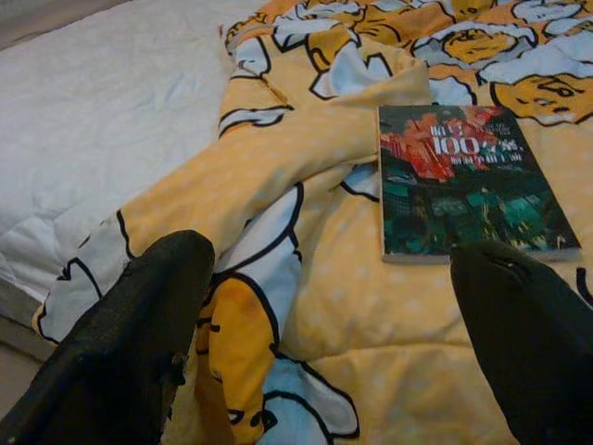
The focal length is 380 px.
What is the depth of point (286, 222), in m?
0.317
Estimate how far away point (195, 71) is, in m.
0.715
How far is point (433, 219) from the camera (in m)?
0.318
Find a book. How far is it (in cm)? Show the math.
Position in the image: (464, 180)
Edge pixels: (380, 185), (546, 181)
Apparent span = sqrt((546 - 380)**2 + (185 - 181)**2) = 166 px
True span ~ 14.1 cm
Distance = focal length * true span / apparent span = 380 * 14.1 / 166 = 32.3 cm
